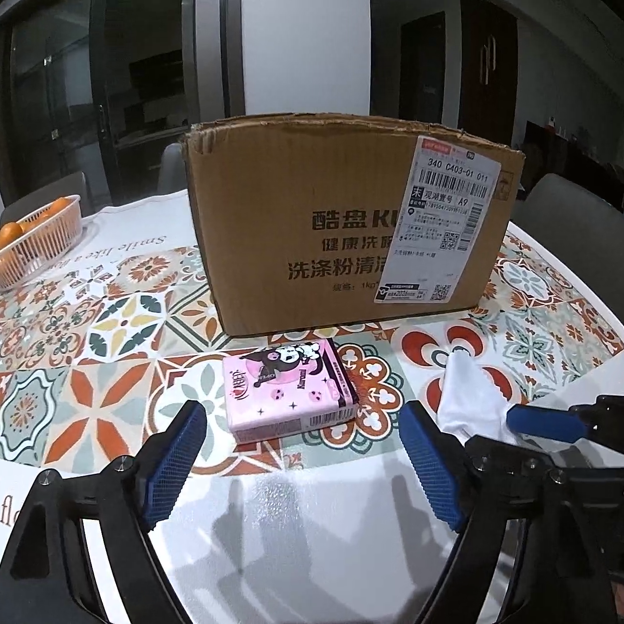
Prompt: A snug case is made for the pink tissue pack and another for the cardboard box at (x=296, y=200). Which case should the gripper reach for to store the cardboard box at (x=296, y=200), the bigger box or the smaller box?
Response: the bigger box

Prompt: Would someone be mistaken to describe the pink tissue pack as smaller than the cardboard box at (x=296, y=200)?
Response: no

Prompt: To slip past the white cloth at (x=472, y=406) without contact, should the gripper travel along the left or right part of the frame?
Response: left

